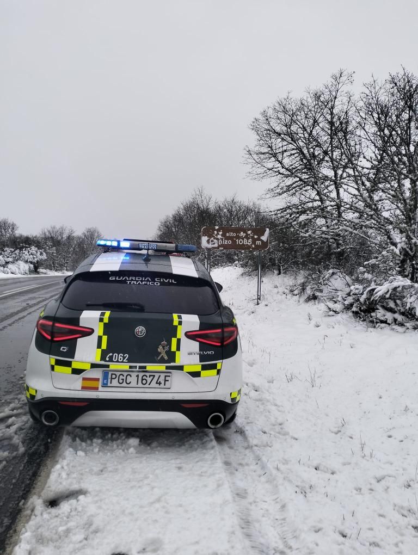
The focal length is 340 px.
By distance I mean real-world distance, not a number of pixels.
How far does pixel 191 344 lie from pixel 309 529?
57.0 inches

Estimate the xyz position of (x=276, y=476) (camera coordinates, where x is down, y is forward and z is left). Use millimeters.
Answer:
(1563, 2650, -531)

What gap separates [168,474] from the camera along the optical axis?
259 centimetres

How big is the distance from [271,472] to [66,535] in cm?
153

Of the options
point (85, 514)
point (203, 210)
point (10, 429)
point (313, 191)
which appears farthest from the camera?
point (203, 210)

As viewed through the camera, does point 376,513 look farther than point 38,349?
No

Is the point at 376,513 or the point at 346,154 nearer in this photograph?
the point at 376,513

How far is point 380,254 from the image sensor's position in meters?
8.62

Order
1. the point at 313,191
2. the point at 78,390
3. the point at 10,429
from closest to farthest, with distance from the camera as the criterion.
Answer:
the point at 78,390 → the point at 10,429 → the point at 313,191

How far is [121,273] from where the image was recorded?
3088 millimetres

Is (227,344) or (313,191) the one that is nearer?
(227,344)

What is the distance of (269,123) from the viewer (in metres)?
14.2

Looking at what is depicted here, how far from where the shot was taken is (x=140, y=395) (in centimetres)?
266

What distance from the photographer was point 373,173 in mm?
9281

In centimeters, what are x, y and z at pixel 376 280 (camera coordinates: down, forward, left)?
(7, 796, -394)

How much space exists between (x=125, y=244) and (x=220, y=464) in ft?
8.29

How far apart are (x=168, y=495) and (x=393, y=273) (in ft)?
23.8

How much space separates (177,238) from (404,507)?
146ft

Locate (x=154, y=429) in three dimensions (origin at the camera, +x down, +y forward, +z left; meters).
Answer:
(1.49, 3.32, 0.53)

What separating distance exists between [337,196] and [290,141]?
10.5 feet

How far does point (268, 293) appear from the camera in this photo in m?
13.4

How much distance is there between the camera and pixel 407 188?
306 inches

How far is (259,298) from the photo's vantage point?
12.1 m
